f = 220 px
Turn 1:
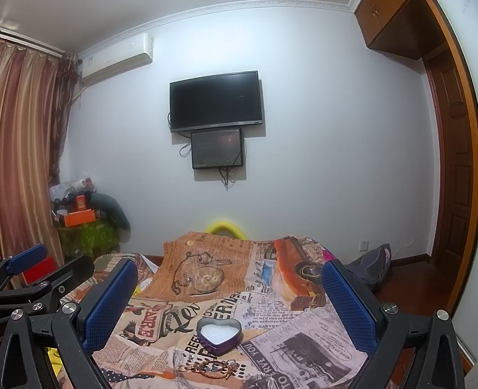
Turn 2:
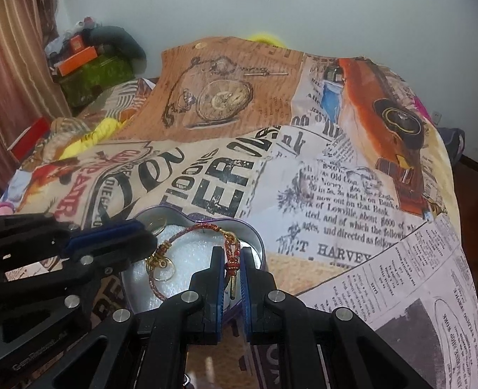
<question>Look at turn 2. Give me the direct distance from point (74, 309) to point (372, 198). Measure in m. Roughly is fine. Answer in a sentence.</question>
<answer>The real-world distance between point (74, 309) and point (372, 198) is approximately 0.2 metres.</answer>
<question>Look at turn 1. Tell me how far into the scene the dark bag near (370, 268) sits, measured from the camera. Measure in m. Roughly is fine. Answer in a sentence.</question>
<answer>The distance between the lens and the dark bag near (370, 268) is 1.4 metres.</answer>
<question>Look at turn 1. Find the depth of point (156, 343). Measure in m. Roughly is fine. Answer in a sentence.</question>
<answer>Looking through the camera, point (156, 343) is about 0.4 metres away.</answer>
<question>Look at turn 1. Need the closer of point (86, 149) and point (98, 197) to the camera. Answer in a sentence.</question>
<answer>Between point (86, 149) and point (98, 197), the lens is nearest to point (98, 197).</answer>
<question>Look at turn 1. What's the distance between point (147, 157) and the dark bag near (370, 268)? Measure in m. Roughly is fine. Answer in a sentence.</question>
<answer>Point (147, 157) and the dark bag near (370, 268) sit about 2.0 metres from each other.</answer>
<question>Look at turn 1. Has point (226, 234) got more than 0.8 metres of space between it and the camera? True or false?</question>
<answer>True</answer>
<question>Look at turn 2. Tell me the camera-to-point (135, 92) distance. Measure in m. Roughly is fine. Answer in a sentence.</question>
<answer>Point (135, 92) lies at roughly 0.8 metres from the camera.</answer>
